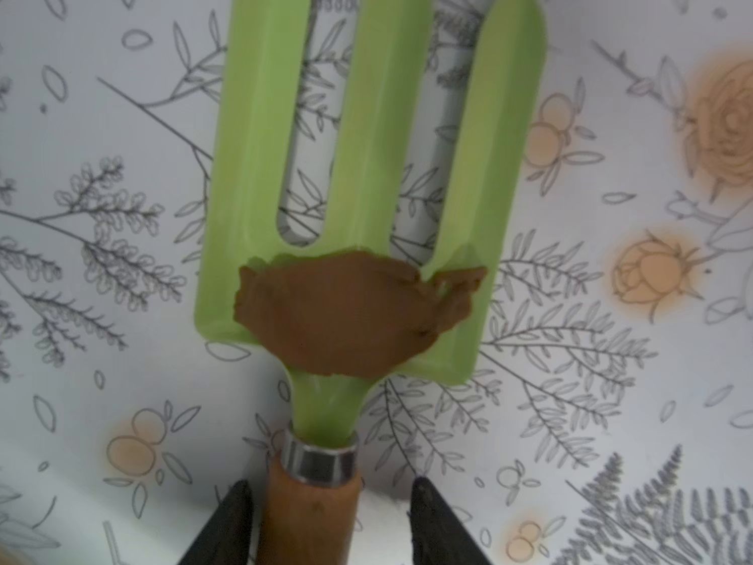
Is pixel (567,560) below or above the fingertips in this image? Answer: Below.
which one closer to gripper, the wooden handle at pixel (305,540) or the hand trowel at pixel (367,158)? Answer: The wooden handle.
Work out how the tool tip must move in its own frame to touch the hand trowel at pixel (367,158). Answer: 0.8 cm right, 8.1 cm up and 1.5 cm forward.
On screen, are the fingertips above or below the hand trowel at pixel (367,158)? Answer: Below.
